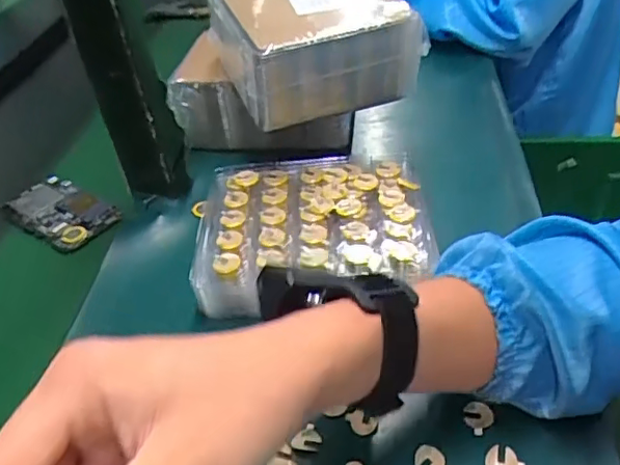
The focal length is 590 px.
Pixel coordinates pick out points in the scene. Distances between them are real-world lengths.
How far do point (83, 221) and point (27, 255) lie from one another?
64 mm

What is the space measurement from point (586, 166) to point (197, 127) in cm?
54.4

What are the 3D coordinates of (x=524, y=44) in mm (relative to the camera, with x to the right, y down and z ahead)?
(265, -233, 733)

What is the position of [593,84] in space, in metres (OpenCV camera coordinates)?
(0.476, -0.249, 0.999)

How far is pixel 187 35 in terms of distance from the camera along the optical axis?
37.05 inches

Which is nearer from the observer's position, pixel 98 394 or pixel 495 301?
pixel 98 394

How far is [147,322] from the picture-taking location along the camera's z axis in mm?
494

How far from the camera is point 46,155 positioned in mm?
956

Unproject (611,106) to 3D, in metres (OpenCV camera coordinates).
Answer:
(0.588, -0.246, 1.161)

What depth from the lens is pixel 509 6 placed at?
0.68m

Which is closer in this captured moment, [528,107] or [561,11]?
[561,11]

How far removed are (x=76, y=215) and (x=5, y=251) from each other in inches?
2.85

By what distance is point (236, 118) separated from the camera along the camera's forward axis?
0.58 m

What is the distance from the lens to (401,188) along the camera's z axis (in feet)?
1.52

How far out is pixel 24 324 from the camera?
0.60 metres

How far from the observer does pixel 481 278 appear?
0.31m

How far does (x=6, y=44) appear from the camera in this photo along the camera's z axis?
1.21 m

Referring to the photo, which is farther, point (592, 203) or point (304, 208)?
point (592, 203)

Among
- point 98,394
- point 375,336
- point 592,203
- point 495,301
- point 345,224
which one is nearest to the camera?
point 98,394

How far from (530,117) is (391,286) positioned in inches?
27.22

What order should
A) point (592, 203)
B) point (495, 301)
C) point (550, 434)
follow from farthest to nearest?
point (592, 203) > point (550, 434) > point (495, 301)

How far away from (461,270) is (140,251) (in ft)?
0.95
